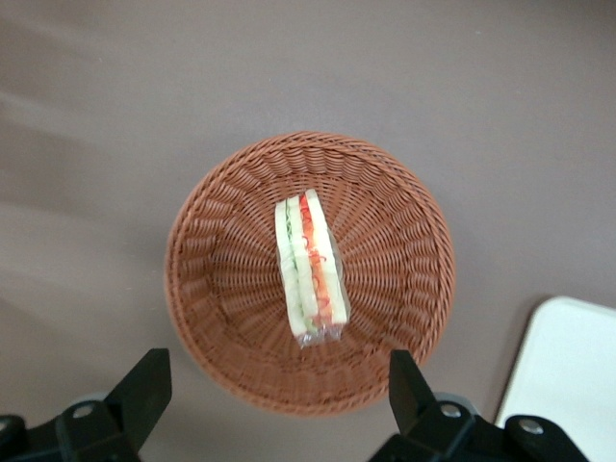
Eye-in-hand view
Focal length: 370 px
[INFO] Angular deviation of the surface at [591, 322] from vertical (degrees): 89°
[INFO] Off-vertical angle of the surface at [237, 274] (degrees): 85°
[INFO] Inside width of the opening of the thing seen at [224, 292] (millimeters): 275mm
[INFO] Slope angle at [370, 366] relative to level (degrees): 56°
